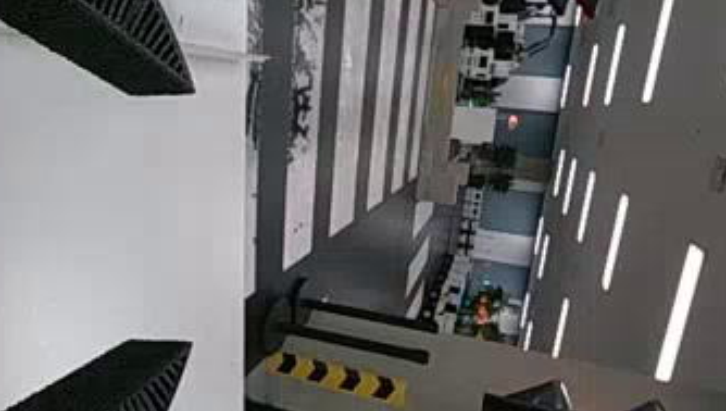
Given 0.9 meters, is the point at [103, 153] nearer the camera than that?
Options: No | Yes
Yes

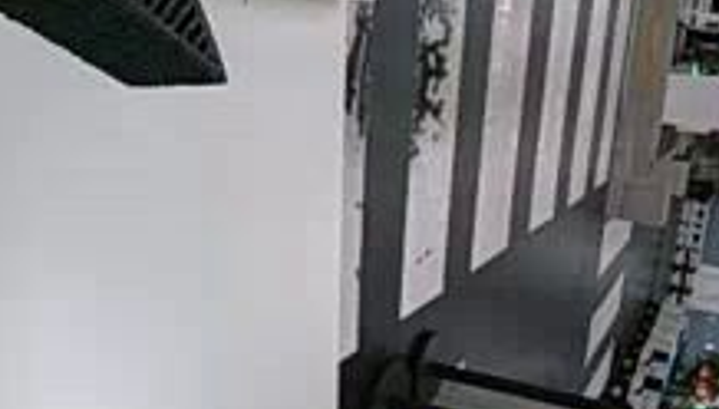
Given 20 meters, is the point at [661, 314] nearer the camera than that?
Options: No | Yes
Yes

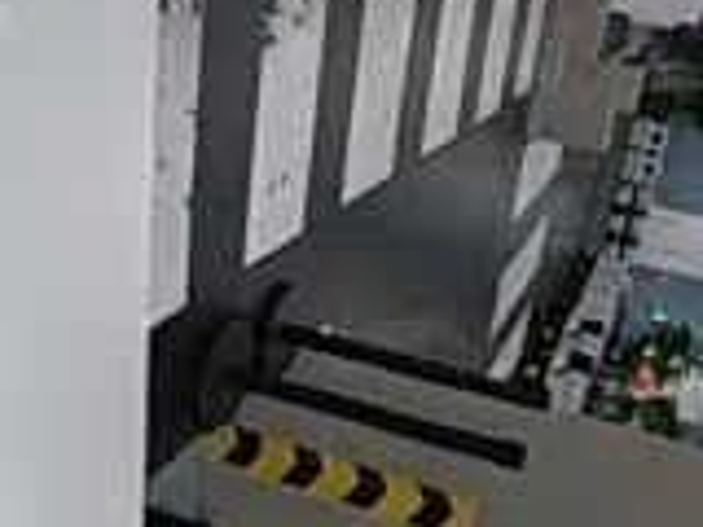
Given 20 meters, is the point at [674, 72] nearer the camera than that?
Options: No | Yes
Yes

